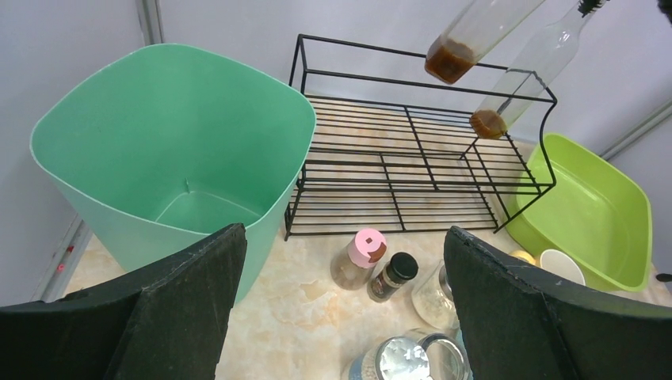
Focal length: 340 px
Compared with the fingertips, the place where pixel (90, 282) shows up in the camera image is lower.
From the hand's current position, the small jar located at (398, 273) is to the right.
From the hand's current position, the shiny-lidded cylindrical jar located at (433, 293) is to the right.
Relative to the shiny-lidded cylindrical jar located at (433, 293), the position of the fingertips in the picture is higher.
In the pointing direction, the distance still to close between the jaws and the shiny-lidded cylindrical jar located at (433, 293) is 119 mm.
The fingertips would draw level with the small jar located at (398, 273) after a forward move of 131 mm.
